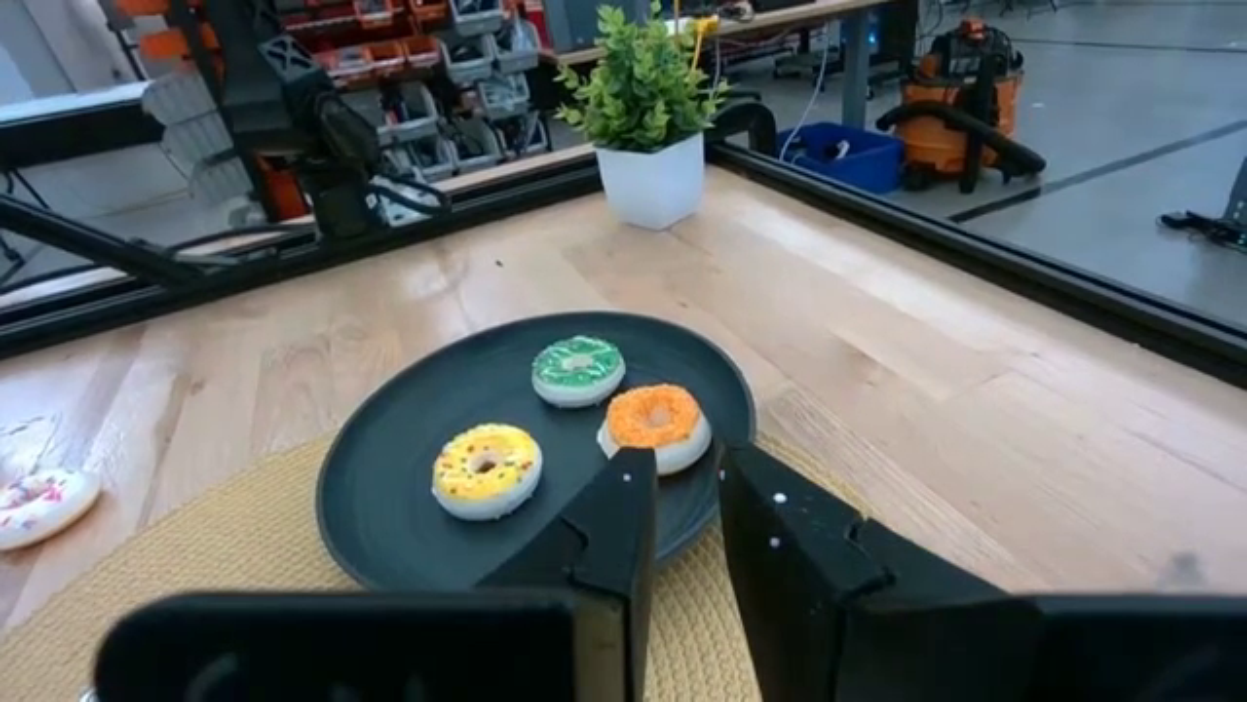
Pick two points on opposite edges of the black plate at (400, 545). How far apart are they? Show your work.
Actual span ≈ 19.7 cm
Edges: (322, 537), (701, 338)
Apparent span = √((701 − 322)² + (537 − 338)²) = 428 px
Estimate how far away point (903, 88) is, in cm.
256.8
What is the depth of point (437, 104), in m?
1.981
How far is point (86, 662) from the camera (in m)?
0.239
